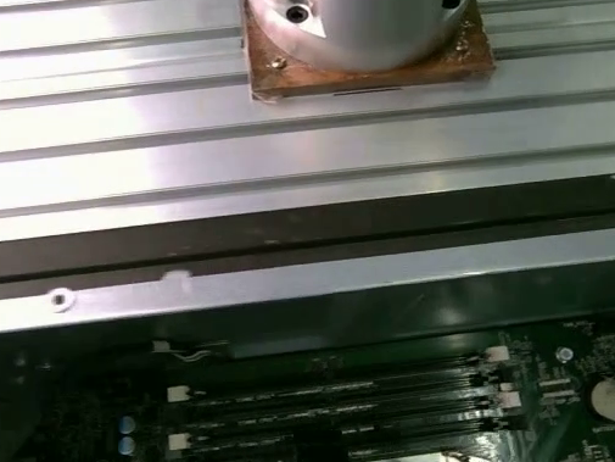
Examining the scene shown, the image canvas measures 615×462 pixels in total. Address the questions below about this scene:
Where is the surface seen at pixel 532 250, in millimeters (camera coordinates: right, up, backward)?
(45, -4, -99)

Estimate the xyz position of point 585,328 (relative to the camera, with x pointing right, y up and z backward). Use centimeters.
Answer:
(14.0, -4.9, -24.5)

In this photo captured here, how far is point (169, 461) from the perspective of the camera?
202 mm

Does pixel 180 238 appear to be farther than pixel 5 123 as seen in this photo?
No

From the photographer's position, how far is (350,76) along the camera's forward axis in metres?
0.31

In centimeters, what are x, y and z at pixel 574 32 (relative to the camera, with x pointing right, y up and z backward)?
(18.2, 13.5, -34.2)

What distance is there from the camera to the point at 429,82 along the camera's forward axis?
0.32 metres

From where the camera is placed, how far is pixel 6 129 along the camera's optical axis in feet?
0.99

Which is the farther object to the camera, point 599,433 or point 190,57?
point 190,57

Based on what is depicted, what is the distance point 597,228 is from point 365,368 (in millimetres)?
151

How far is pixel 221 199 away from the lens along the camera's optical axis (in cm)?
28.8

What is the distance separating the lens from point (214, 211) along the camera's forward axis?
0.28 m

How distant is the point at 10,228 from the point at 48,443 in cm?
13.1

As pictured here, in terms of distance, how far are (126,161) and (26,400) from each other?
163mm

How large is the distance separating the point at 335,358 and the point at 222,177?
13.0cm

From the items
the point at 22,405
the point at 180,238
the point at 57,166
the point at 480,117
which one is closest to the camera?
the point at 180,238

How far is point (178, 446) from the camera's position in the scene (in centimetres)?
20.1

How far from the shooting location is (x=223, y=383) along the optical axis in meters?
0.23

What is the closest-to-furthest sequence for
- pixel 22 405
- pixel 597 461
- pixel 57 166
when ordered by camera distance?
1. pixel 22 405
2. pixel 597 461
3. pixel 57 166

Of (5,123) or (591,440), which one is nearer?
(591,440)

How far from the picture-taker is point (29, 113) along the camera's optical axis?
306 mm

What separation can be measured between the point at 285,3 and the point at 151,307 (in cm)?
25.9

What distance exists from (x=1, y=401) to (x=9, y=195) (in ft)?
0.56
